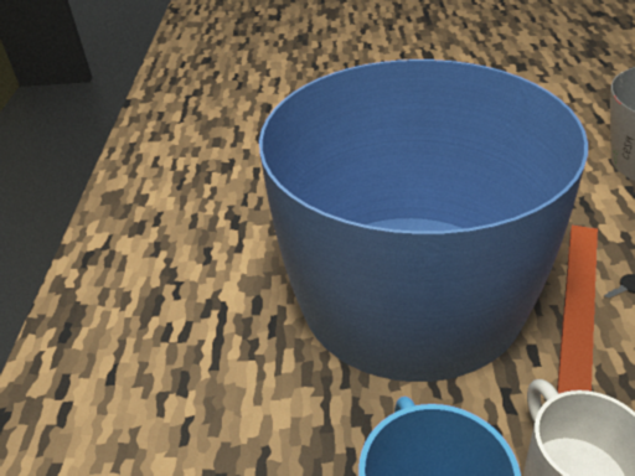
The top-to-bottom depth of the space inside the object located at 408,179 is 17.4 cm.
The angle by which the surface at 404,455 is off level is 87 deg.
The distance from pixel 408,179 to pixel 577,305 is 20.6 cm.
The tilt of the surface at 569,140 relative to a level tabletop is 89 deg.
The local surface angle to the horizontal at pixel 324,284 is 86 deg.
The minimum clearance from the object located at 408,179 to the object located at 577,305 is 3.0 cm.
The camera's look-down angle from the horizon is 41 deg.
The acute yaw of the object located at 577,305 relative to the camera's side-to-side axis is 71 deg.
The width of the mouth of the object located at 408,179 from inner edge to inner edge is 24.5 cm.
